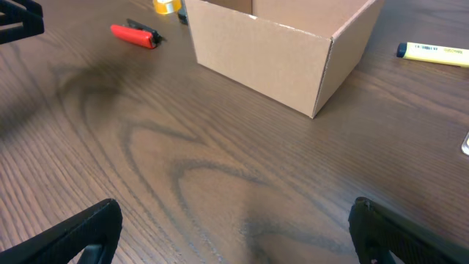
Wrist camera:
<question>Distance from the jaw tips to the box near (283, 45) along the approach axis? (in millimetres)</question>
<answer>172 mm.</answer>
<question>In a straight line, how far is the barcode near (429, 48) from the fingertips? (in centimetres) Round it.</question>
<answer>37 cm.</answer>
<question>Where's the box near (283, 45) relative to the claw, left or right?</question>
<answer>Right.</answer>
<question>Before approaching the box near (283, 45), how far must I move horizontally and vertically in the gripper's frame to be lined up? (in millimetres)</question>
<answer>Right: 49 mm, up: 51 mm.</answer>
